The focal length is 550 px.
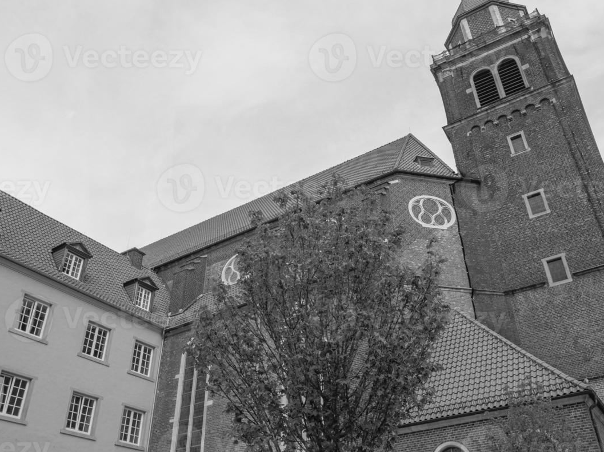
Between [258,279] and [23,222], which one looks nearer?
[258,279]

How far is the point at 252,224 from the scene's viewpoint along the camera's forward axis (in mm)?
11718

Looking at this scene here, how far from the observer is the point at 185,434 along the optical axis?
906 inches

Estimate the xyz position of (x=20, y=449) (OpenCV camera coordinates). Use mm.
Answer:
(-8828, 7026, 17931)

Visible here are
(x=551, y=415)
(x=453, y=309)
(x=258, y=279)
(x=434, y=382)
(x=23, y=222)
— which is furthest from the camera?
(x=23, y=222)

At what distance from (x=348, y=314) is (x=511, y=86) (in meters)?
22.2

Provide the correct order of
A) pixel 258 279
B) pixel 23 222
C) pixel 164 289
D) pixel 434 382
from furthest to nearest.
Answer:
pixel 164 289 → pixel 23 222 → pixel 434 382 → pixel 258 279

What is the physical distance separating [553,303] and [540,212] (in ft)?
14.0

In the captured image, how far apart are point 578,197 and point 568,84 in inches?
245

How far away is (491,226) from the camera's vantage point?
24.1m

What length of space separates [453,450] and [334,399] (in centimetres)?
721

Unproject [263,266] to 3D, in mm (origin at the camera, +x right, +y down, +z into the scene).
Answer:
(-695, 744, 10097)

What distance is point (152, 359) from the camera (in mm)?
25252

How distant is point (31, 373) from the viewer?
19.1 metres

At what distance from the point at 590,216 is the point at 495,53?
36.7 feet

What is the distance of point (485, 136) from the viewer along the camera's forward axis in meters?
26.5

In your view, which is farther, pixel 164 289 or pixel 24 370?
pixel 164 289

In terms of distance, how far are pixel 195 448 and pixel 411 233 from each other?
12.2m

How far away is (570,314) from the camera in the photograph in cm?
2016

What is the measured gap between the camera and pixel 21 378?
18882 mm

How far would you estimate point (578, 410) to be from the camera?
43.7 ft

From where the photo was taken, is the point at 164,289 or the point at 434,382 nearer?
the point at 434,382

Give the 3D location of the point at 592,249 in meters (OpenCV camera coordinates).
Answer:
(11.34, 0.91, 20.97)
